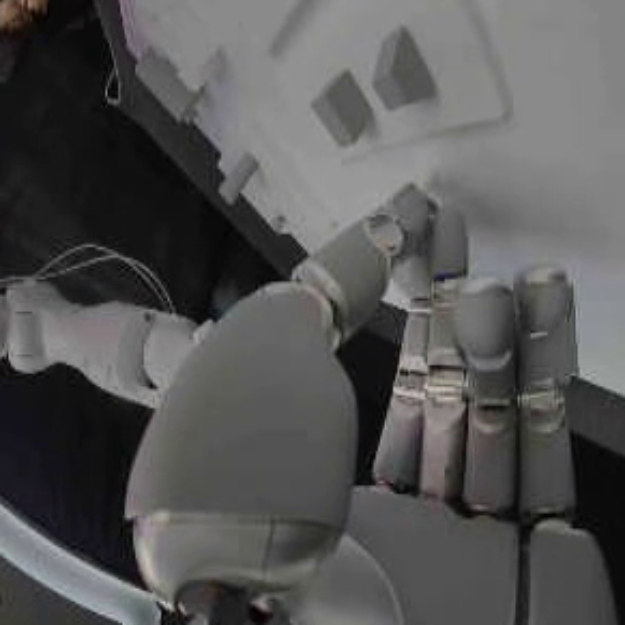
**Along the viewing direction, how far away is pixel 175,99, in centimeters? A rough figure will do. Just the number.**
22

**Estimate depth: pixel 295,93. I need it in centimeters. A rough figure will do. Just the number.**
15

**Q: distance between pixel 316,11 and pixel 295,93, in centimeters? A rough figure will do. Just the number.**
5

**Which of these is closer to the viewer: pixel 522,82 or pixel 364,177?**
pixel 522,82

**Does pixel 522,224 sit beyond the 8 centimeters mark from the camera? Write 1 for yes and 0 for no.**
1

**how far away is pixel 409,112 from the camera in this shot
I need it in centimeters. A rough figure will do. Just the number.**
10

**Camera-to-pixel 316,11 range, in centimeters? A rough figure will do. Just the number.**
10

